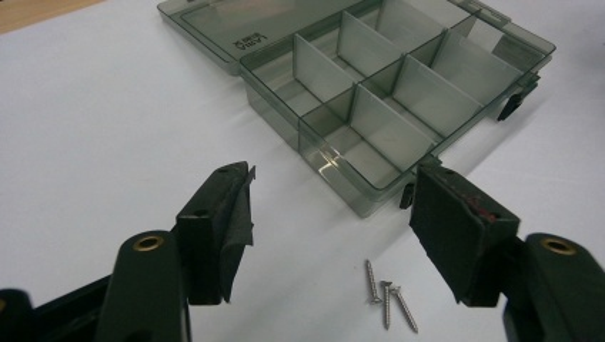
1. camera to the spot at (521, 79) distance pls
209 mm
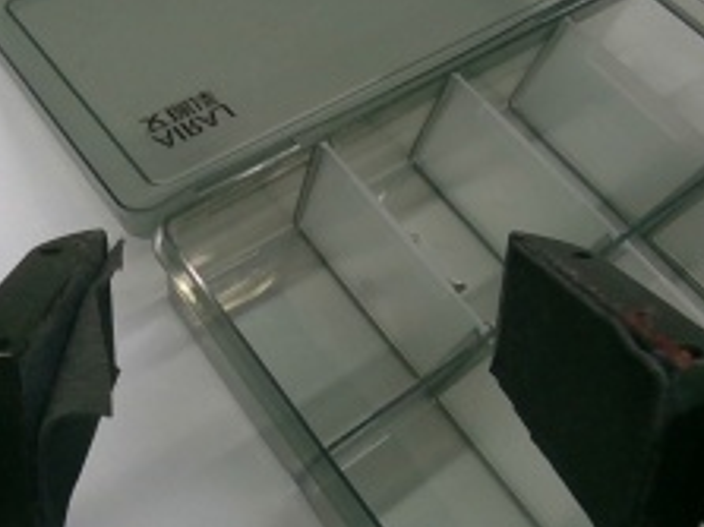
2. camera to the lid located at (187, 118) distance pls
200 mm
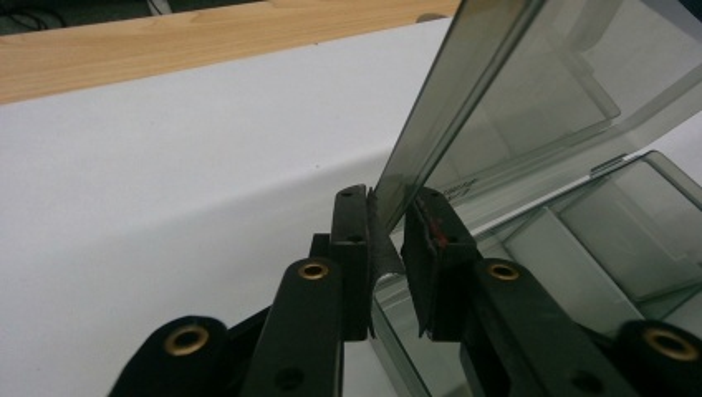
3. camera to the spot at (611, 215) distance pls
190 mm
